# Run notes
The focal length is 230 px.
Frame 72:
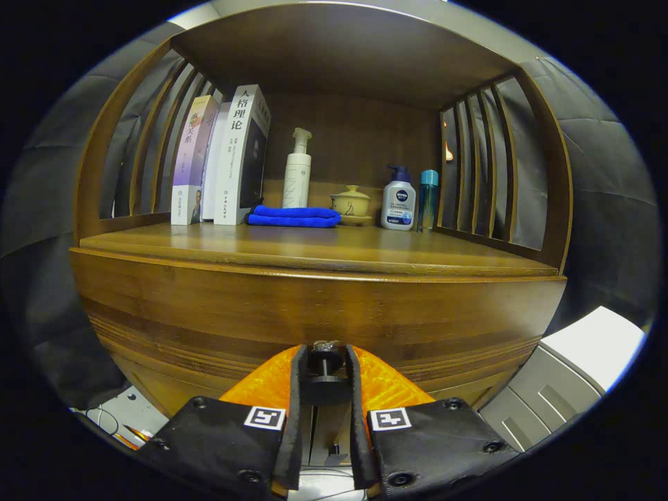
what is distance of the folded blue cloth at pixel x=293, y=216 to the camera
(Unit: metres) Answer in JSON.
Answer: {"answer_m": 0.319}
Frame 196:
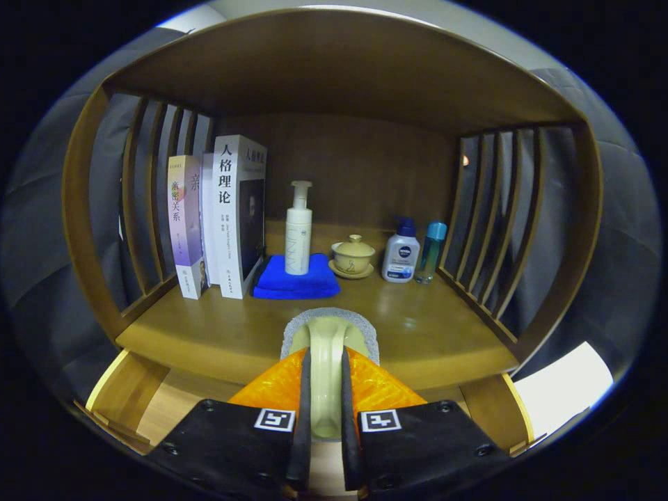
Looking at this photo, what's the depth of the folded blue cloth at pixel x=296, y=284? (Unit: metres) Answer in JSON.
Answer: {"answer_m": 0.340}
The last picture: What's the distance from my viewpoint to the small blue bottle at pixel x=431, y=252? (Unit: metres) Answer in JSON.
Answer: {"answer_m": 0.395}
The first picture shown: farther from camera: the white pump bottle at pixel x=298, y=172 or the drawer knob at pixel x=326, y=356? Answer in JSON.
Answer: {"answer": "white pump bottle"}
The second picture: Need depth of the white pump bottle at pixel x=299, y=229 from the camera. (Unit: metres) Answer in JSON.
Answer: {"answer_m": 0.362}
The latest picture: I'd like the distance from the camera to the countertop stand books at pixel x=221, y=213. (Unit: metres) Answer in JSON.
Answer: {"answer_m": 0.269}
